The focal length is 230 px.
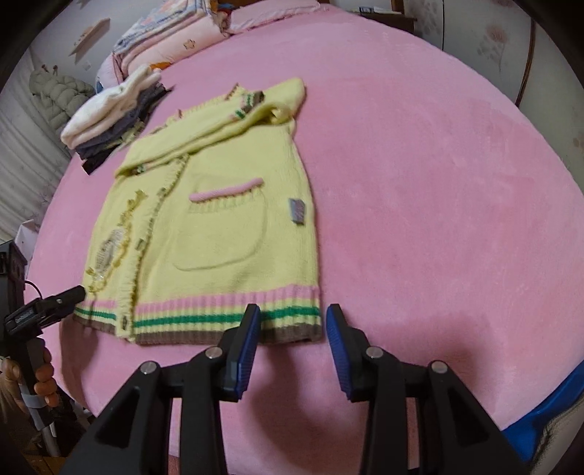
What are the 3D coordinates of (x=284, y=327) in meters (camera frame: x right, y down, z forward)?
(-0.005, 0.043, 0.121)

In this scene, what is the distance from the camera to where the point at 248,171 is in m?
0.199

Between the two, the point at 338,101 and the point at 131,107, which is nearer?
the point at 338,101

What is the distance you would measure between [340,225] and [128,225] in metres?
0.239

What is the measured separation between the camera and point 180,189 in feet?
0.698

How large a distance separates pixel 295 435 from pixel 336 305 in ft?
0.273

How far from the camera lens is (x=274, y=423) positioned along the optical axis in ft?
0.340

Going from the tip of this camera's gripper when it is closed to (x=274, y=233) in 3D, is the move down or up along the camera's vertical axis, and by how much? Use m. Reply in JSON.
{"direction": "up", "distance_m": 0.049}

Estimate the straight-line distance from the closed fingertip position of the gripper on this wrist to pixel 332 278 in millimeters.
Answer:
31

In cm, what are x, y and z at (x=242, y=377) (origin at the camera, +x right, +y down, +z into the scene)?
(-1.8, 4.6, 7.1)

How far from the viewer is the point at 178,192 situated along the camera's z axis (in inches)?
8.22

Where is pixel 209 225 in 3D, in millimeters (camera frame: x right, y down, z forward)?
(-68, -21, 172)

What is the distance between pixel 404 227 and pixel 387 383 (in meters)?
0.110

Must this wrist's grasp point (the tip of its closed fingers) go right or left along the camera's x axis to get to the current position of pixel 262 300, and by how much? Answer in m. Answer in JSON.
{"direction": "left", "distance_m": 0.020}

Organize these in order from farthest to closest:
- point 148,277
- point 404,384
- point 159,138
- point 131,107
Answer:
point 131,107
point 159,138
point 148,277
point 404,384

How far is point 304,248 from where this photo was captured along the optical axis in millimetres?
142

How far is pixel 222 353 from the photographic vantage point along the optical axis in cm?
7.7

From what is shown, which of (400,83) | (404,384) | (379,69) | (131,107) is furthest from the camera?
(131,107)

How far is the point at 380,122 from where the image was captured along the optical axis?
0.630 feet

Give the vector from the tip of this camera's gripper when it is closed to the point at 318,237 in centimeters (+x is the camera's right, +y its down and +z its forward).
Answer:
(1.6, -4.6, 2.2)

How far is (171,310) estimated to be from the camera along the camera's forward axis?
0.143 metres

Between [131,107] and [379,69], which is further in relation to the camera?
[131,107]

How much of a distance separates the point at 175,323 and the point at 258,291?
67mm

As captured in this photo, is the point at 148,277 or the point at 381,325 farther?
the point at 148,277

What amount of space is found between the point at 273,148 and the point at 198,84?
466mm

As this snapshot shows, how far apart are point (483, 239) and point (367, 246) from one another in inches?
3.69

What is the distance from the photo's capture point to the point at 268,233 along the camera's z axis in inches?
6.08
